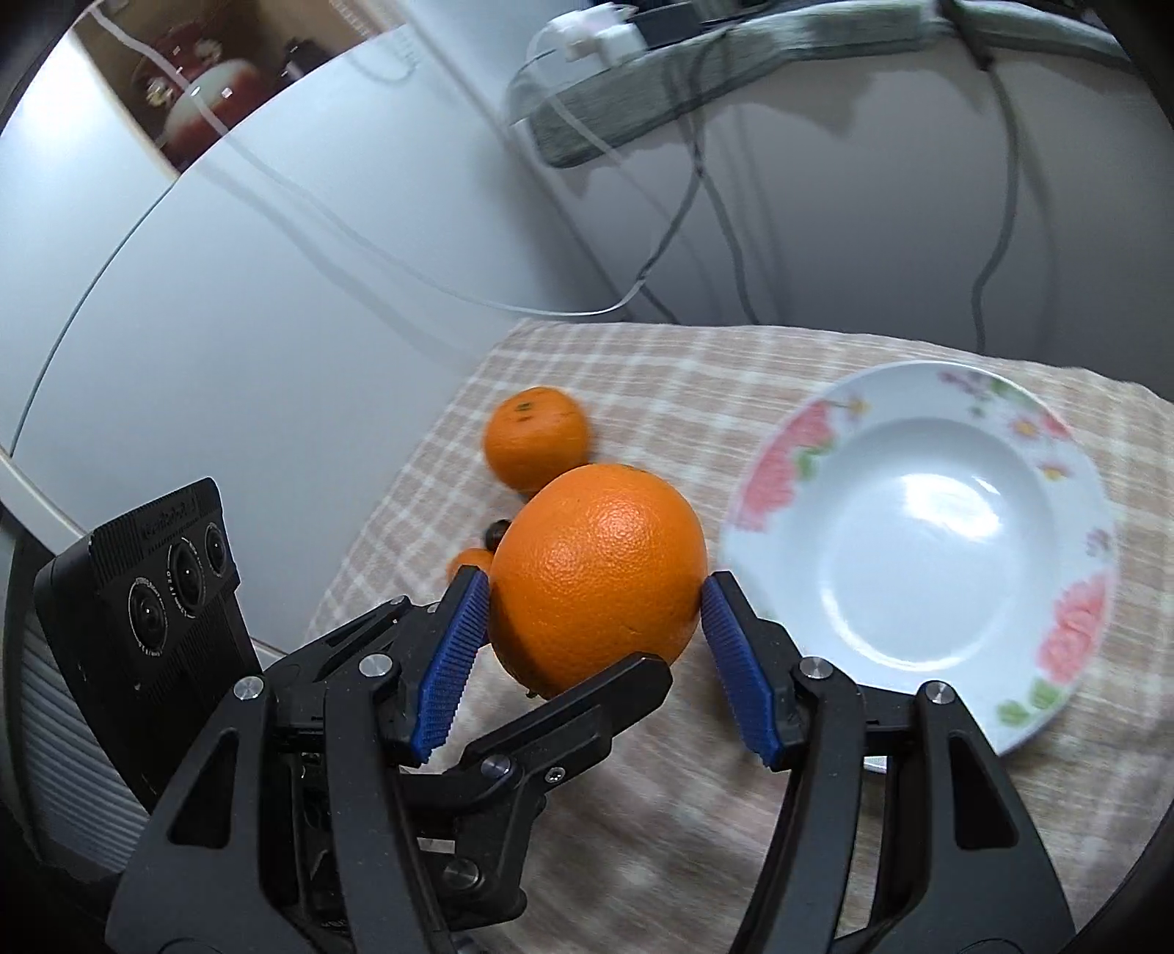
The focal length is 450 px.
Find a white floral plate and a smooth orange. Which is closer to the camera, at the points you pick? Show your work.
White floral plate: at (923, 525), depth ≈ 16.1 cm
Smooth orange: at (536, 435), depth ≈ 28.2 cm
Compare the depths: 16.1 < 28.2
Closer to the camera: white floral plate
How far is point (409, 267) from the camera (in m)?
0.414
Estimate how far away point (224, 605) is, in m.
0.103
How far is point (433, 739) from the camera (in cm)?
6.7
